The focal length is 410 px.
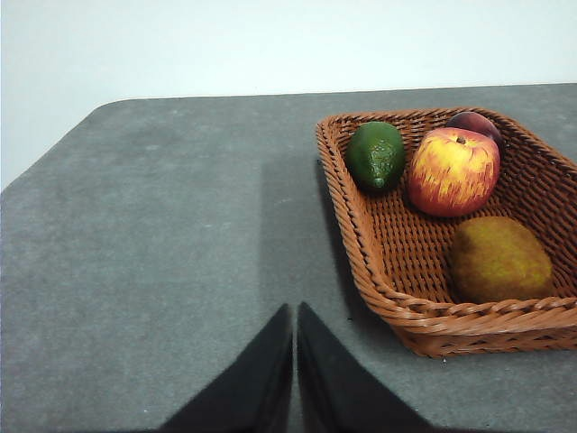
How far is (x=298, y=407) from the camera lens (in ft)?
0.732

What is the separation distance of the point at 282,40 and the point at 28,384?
56.7 cm

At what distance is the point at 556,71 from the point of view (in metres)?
0.697

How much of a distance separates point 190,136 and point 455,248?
1.282 ft

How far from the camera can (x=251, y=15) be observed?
620 millimetres

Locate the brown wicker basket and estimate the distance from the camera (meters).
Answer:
(379, 280), 0.213 meters

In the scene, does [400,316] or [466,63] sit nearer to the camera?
[400,316]

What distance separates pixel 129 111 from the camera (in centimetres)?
64.3

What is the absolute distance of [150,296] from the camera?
294mm

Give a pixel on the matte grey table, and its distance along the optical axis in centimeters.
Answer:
[171,253], 33.5 centimeters

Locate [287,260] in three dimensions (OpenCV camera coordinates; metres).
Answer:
(-0.007, 0.034, 0.325)

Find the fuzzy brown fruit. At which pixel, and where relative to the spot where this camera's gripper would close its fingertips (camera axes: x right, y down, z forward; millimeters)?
[500,260], offset (120, -4, 119)

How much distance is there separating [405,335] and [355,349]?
0.035 metres

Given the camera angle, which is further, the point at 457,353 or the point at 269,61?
the point at 269,61

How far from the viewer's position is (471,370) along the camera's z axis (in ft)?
0.786

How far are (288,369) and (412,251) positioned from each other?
0.759 ft

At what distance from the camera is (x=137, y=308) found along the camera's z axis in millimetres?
284

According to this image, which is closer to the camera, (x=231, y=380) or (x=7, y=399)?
(x=231, y=380)

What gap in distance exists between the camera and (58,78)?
658 millimetres

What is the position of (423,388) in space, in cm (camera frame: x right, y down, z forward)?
(7.1, 9.6, 23.0)
